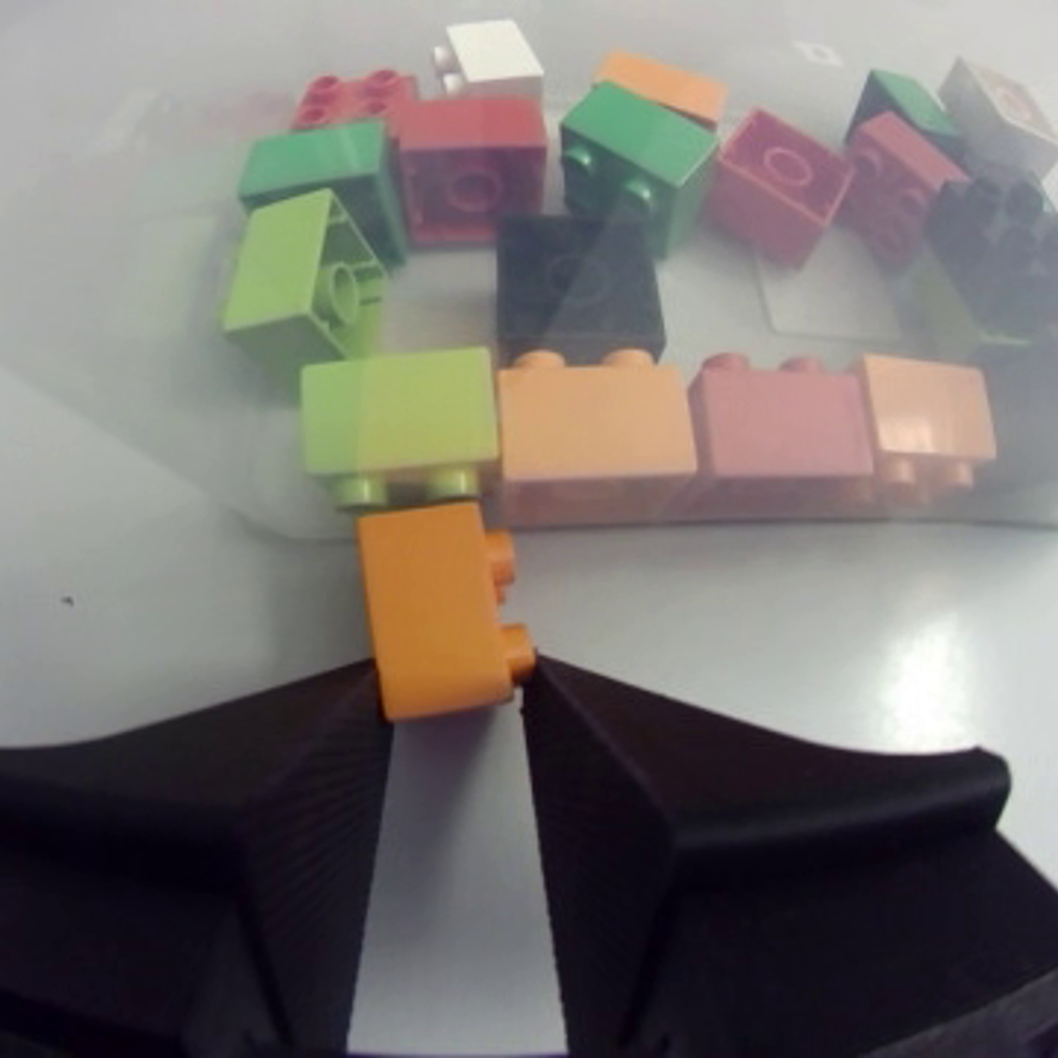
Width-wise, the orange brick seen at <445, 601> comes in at 2.0 cm.
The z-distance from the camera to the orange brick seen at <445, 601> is 9.8 cm.
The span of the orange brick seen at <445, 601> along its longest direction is 3.1 cm.
